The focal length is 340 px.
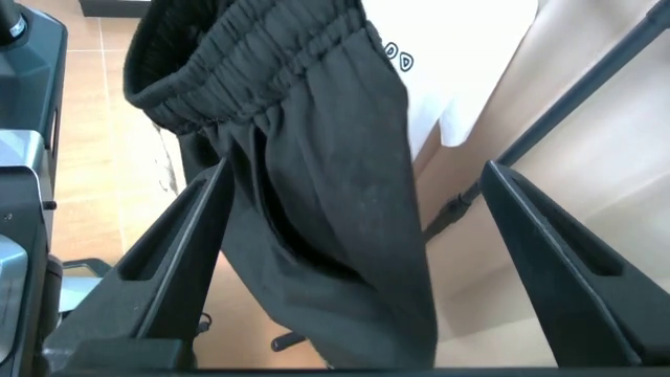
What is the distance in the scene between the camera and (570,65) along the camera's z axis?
0.51 metres

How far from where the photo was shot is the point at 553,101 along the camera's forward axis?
1.803 ft

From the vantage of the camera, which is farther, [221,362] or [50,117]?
[221,362]

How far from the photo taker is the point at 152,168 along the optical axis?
1315mm

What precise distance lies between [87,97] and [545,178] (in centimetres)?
167.4

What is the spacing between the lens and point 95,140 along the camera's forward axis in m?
1.32

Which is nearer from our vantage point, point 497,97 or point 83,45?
point 497,97

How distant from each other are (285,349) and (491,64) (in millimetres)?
994

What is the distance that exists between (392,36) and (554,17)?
266 mm

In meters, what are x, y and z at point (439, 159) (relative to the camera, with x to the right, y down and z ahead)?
(0.267, -0.071, 0.836)

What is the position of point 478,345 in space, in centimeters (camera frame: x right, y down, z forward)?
(37.6, 40.0, 85.2)

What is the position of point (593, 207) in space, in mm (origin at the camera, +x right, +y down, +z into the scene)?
(428, 32, 545)

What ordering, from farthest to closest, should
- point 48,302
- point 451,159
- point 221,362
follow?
point 221,362, point 451,159, point 48,302

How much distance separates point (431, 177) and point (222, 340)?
0.82m

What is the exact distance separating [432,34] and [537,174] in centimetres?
32.6

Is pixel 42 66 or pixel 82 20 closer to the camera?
pixel 42 66

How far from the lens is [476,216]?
30.62 inches

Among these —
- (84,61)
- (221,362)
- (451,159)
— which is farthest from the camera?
(84,61)

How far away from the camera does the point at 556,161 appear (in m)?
0.58

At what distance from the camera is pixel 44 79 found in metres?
0.41

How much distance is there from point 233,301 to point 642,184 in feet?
3.60

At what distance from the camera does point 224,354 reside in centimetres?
105.0

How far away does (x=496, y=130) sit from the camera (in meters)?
0.66
